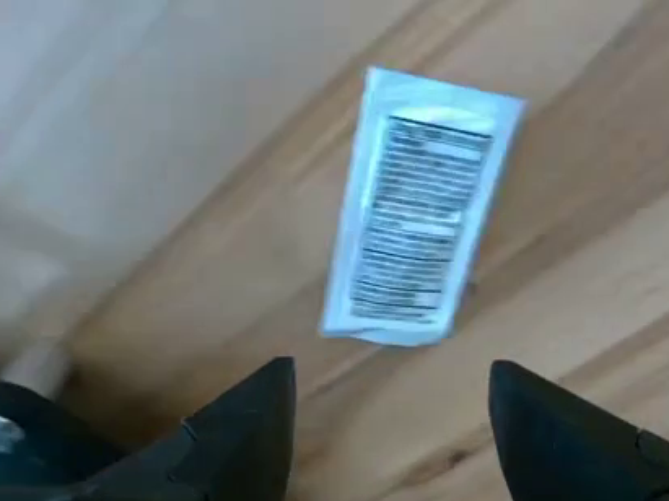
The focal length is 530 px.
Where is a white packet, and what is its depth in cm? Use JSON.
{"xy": [435, 124], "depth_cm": 10.6}
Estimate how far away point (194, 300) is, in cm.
12.3
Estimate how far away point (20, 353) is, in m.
0.125
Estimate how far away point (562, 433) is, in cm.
7.7
